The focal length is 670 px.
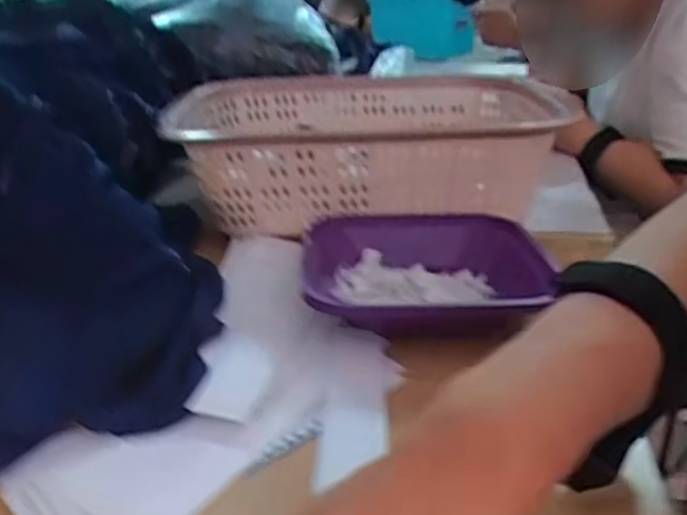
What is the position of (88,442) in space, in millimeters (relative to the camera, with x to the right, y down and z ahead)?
(-139, 101, 366)

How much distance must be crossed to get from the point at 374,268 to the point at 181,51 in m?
0.311

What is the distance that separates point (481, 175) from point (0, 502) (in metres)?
0.394

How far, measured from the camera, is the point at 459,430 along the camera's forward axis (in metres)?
0.257

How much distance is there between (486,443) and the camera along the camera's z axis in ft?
0.834

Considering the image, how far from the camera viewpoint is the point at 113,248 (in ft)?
1.386

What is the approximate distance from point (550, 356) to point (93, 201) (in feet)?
0.970

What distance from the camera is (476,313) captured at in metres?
0.422

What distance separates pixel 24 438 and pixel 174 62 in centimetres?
41.3

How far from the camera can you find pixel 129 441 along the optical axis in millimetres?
368

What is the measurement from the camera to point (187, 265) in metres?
0.467

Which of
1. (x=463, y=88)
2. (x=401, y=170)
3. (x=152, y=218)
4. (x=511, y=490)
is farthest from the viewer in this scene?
(x=463, y=88)

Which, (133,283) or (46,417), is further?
(133,283)

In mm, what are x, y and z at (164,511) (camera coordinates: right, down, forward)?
(-88, 125, 331)

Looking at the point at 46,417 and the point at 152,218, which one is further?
the point at 152,218

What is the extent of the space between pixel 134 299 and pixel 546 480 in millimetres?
268

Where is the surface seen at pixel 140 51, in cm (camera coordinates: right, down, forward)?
(-19.4, -19.6, 64.3)

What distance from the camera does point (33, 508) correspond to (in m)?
0.326

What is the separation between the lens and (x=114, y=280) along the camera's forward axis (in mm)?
412

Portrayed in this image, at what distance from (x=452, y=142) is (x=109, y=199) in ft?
0.803

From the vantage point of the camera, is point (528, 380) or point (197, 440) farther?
point (197, 440)

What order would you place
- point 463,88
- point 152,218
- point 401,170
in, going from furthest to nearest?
point 463,88 > point 401,170 > point 152,218

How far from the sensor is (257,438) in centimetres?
37.3
